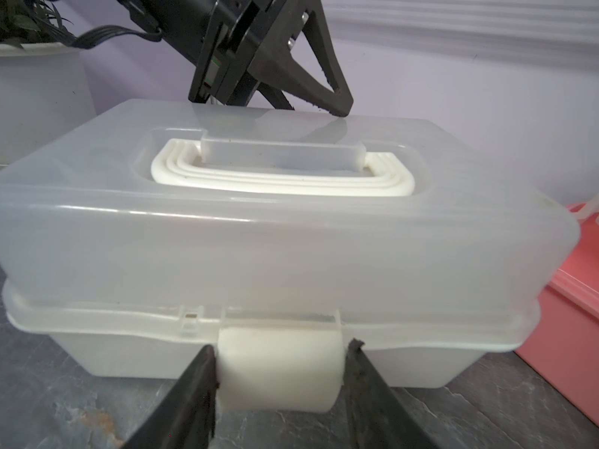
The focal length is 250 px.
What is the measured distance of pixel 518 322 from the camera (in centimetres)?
13.1

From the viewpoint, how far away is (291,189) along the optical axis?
0.106 m

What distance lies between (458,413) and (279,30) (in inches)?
9.58

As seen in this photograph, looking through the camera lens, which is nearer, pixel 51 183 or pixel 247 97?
pixel 51 183

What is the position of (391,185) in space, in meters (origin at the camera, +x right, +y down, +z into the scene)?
(0.040, -0.016, 0.117)

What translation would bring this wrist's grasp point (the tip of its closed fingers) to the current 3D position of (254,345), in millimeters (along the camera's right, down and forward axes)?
(-9, -6, 0)

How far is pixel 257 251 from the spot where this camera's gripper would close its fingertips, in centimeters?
4.0

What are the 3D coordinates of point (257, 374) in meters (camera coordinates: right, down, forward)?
(-0.016, 0.053, 0.095)

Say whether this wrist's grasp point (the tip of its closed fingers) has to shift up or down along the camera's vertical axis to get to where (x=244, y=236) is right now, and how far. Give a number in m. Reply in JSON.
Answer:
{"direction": "up", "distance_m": 0.045}

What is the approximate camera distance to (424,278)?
0.366 feet

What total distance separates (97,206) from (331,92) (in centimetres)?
15.0

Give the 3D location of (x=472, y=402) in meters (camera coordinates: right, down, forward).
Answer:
(0.111, 0.108, 0.178)

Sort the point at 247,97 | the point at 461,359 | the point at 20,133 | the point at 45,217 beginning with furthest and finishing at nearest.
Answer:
the point at 20,133 > the point at 247,97 > the point at 461,359 > the point at 45,217

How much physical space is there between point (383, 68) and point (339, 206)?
0.429 meters

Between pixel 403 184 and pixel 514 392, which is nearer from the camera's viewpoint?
pixel 403 184

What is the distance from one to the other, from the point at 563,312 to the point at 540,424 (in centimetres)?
6.6

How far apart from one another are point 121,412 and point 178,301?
0.099m

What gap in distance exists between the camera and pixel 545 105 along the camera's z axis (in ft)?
1.137

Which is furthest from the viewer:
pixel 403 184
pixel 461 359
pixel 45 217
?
pixel 461 359

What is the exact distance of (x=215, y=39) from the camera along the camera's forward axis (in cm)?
14.0

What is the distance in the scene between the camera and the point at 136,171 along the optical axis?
10.2 cm

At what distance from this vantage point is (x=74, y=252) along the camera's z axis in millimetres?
90

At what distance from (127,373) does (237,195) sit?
135 millimetres

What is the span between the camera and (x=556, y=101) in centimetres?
34.0

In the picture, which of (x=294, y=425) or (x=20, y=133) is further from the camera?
(x=20, y=133)

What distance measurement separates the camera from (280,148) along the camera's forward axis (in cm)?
14.3

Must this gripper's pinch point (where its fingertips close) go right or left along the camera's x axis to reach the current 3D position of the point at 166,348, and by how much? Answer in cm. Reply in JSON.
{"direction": "left", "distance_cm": 5.7}
